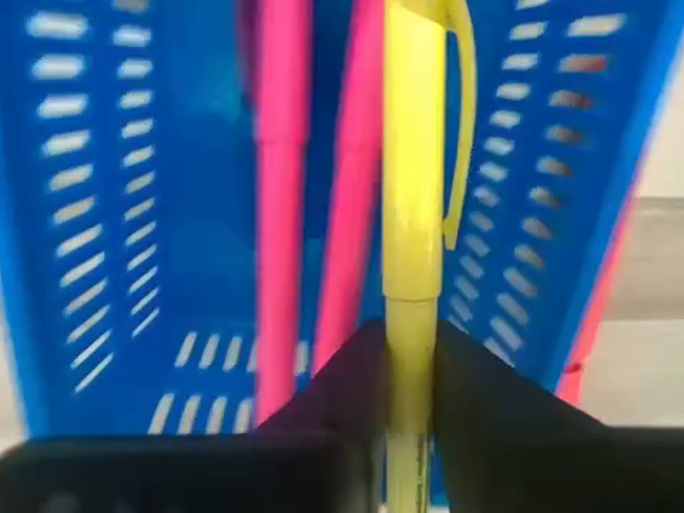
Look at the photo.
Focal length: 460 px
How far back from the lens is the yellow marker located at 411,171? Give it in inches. 3.1 inches.
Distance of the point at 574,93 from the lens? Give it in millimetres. 94 millimetres.
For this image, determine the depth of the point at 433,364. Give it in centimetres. 8.9 centimetres.
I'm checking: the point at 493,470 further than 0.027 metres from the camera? Yes.
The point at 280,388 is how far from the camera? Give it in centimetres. 12.4 centimetres.
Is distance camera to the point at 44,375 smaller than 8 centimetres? No.
